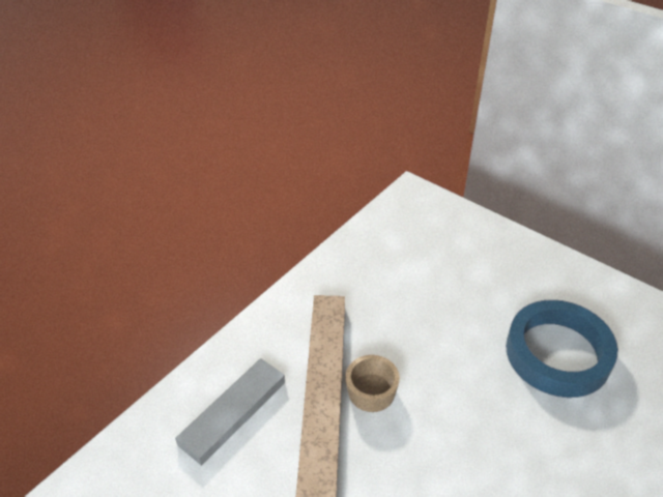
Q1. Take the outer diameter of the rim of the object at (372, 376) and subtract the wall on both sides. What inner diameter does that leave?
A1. approx. 4.1 centimetres

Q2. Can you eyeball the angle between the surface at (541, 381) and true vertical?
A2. approx. 1 degree

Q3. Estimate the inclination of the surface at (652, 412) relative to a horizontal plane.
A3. approx. 0 degrees

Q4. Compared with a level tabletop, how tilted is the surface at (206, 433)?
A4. approx. 0 degrees

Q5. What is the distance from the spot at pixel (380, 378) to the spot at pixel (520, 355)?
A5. approx. 13.6 centimetres

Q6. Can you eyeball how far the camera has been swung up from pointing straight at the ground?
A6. approx. 45 degrees

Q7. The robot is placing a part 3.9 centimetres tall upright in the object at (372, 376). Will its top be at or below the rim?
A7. nope

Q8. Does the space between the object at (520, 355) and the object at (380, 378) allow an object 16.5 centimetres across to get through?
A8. nope

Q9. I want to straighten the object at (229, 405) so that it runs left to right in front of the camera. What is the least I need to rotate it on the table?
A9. approx. 51 degrees

